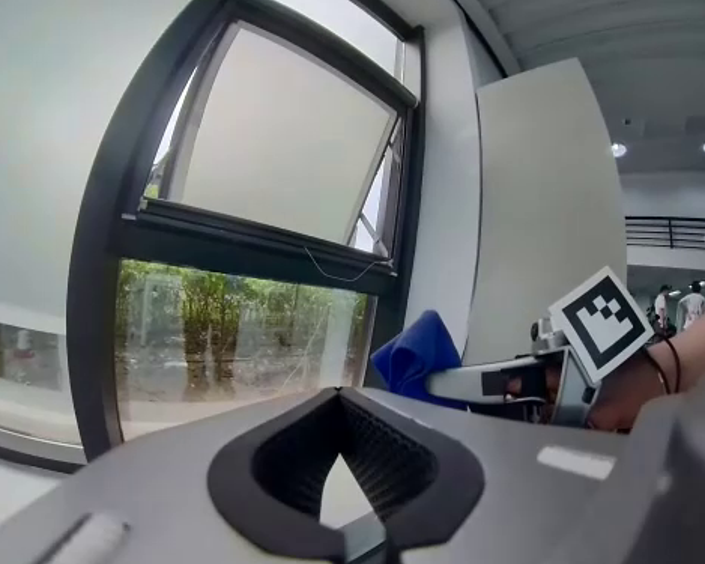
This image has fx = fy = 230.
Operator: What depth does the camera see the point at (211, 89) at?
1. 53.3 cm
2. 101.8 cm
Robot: 1.
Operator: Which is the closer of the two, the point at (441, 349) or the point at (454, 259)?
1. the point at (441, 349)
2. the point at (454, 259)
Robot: 1.
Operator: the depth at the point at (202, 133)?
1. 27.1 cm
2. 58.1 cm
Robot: 2.
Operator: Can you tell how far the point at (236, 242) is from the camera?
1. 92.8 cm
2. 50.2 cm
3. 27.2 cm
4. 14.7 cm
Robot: 2.
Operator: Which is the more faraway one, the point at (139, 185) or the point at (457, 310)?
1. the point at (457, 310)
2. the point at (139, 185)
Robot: 1.
